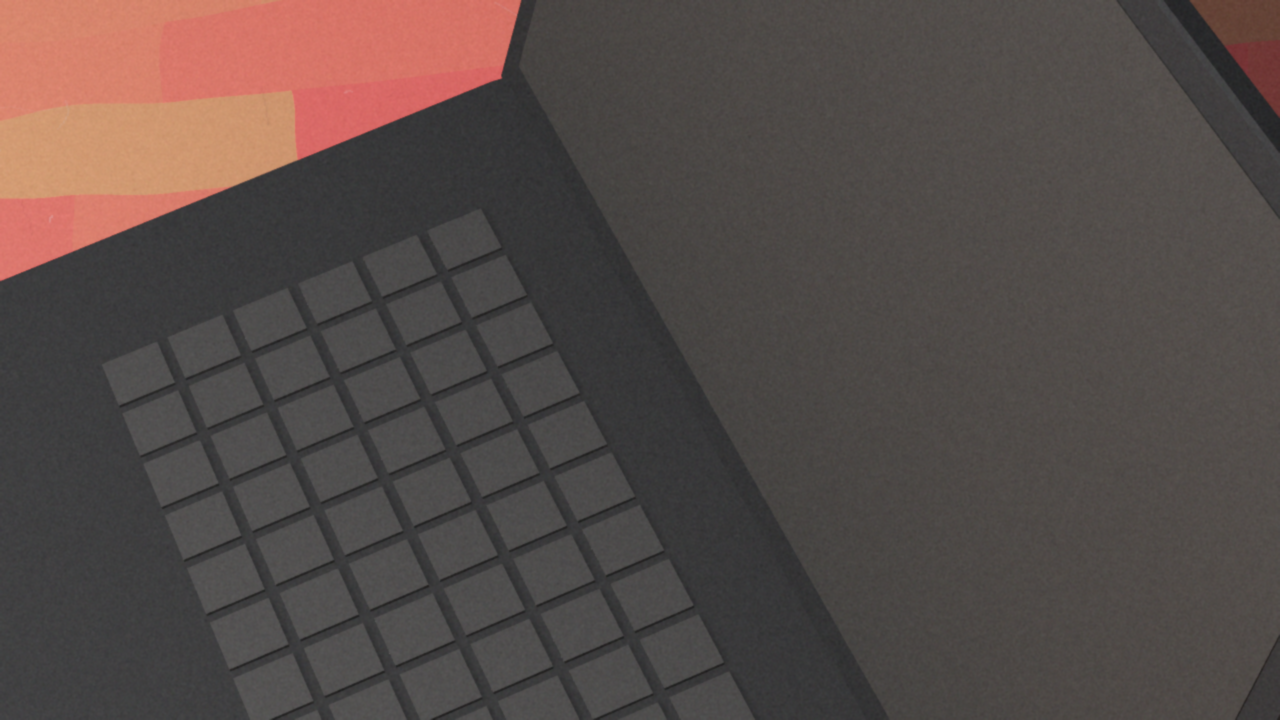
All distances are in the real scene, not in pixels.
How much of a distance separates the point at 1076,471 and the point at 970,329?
1.92 inches

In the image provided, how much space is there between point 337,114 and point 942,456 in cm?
28.0

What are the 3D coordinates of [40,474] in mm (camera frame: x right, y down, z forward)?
(-158, 30, 934)

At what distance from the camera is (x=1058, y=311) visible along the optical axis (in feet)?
2.473

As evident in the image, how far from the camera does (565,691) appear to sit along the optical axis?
86.6cm

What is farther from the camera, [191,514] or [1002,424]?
[191,514]

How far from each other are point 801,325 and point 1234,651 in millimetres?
181

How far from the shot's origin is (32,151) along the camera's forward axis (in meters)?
1.026

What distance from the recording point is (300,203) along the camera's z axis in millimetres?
981

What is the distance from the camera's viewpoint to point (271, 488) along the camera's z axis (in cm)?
91.9

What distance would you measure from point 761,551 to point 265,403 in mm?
145

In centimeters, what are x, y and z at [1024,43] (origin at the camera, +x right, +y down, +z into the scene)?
(8.2, -6.7, 75.5)

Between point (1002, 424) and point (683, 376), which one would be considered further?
point (683, 376)

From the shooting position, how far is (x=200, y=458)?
929 mm

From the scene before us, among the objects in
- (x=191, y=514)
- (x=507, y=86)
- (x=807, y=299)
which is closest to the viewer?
(x=807, y=299)

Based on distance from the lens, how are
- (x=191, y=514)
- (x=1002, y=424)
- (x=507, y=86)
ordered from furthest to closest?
(x=507, y=86) → (x=191, y=514) → (x=1002, y=424)

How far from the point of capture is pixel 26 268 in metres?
0.997

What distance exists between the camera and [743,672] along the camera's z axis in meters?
0.863

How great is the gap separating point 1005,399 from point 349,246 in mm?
253

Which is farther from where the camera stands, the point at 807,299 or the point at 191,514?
the point at 191,514

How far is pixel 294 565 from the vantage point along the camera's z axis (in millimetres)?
902

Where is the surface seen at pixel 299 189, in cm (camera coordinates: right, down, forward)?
(-9.5, -4.7, 98.5)

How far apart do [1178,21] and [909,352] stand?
13.3 centimetres
